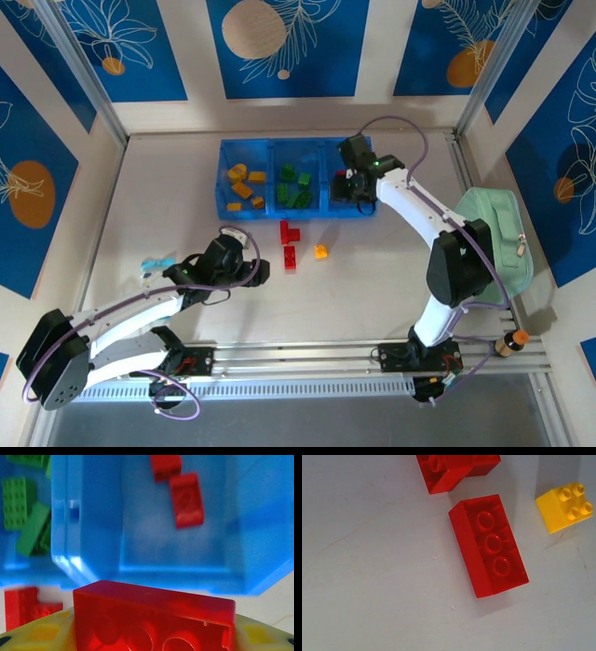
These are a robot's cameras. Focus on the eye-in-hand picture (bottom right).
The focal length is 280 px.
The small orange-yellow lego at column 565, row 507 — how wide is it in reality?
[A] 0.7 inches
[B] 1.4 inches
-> [B]
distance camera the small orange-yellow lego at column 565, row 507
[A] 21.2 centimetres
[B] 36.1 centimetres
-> [A]
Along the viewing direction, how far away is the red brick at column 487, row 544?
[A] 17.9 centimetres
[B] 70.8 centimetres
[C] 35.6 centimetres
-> [A]
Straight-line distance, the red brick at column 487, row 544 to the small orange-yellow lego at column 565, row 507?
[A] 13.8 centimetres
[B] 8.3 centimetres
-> [B]
